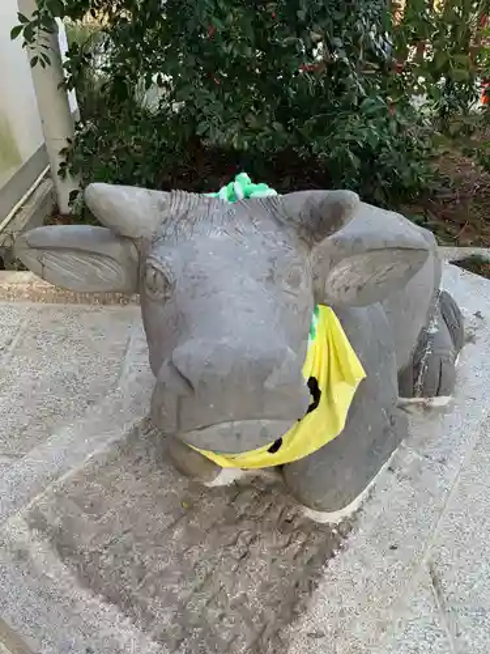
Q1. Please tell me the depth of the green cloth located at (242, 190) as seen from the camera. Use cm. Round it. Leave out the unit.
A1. 199

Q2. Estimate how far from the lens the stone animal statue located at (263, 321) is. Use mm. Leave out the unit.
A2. 1738

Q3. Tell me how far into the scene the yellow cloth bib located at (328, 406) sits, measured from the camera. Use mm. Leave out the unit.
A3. 2131

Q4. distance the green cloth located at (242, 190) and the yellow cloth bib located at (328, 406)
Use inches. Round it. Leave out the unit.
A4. 17

